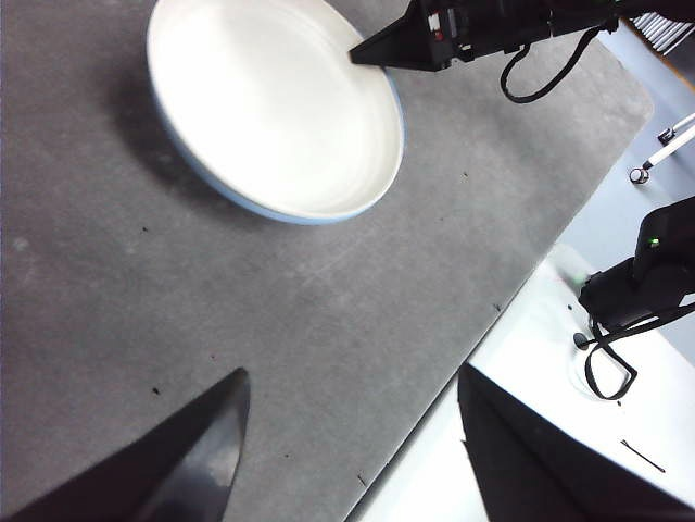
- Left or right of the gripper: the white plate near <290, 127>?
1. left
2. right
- 1.
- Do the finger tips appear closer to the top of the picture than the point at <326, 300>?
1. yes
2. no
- 2.
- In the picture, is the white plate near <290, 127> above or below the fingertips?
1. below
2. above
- 2.
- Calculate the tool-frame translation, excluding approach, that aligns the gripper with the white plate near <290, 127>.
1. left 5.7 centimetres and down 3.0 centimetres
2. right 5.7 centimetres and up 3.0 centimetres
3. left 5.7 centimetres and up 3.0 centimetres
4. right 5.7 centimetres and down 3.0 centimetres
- 3.
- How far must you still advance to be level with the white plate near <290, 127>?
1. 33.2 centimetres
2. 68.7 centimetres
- 1.
